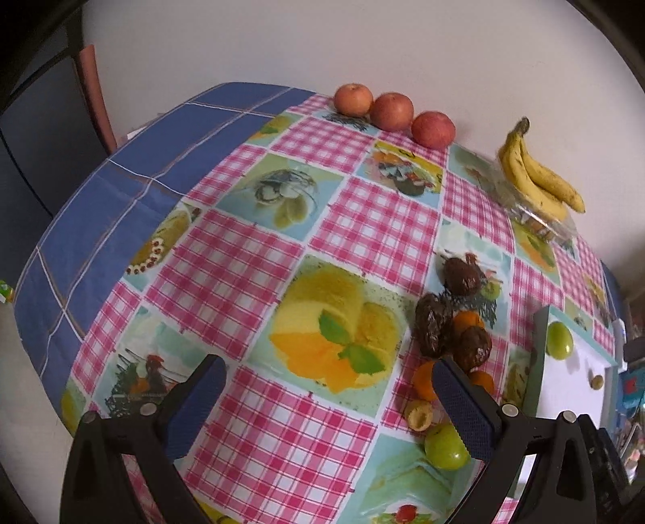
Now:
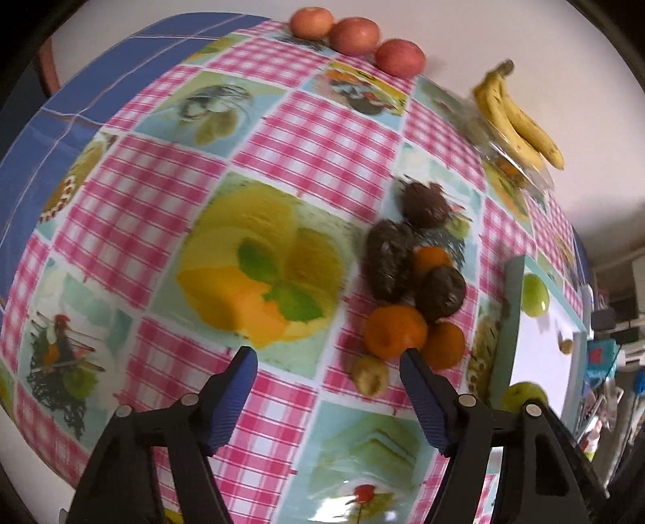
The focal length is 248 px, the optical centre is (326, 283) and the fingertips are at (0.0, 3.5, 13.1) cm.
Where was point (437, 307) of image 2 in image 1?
[470, 359]
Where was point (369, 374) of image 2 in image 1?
[418, 412]
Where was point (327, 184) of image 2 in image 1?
[384, 264]
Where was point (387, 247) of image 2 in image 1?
[432, 315]
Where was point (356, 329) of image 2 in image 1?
[408, 379]
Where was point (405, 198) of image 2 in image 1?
[446, 271]
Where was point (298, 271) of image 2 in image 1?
[365, 336]
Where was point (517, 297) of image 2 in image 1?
[542, 345]
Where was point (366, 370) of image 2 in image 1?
[415, 409]
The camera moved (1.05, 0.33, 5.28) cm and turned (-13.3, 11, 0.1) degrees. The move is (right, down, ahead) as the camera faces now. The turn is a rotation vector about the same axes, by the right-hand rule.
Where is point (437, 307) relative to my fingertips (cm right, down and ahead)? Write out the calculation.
Same point in image 1: (470, 359)
Lens distortion: too large to triangulate
Depth: about 13.6 cm
Right of the camera: about 6.6 cm
Down from the camera: about 1.4 cm
Offset = (right, down, depth) - fingertips = (6.6, 1.4, 13.6) - (0.0, 3.5, 13.1) = (6.6, -2.1, 0.5) cm
Would the fingertips close on that exact spot? no
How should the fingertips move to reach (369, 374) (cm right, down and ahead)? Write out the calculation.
Same point in image 1: (418, 412)
Lens distortion: too large to triangulate
Depth: about 14.0 cm
Right of the camera: about 2.6 cm
Down from the camera: about 5.4 cm
Offset = (right, down, depth) - fingertips = (2.6, 5.4, 14.0) - (0.0, 3.5, 13.1) = (2.6, 1.9, 0.9) cm
Would the fingertips close on that exact spot? no
